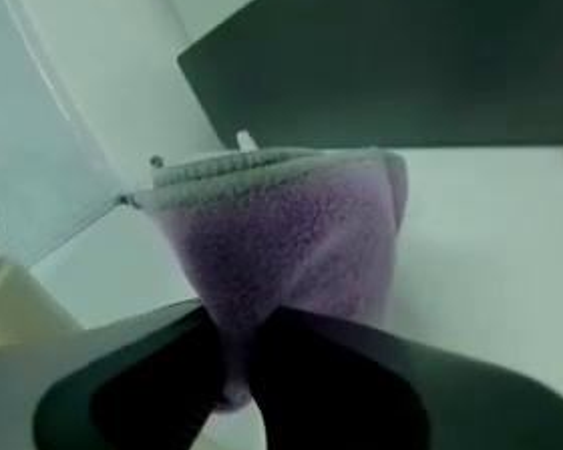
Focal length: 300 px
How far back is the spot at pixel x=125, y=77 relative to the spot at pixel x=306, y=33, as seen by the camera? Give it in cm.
by 40.1 cm
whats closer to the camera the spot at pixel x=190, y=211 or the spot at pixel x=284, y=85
Looks like the spot at pixel x=190, y=211.
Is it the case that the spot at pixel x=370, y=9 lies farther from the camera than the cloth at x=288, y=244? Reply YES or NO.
YES
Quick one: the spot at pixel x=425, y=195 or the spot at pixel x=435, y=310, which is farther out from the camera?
The spot at pixel x=425, y=195 is the farther one.
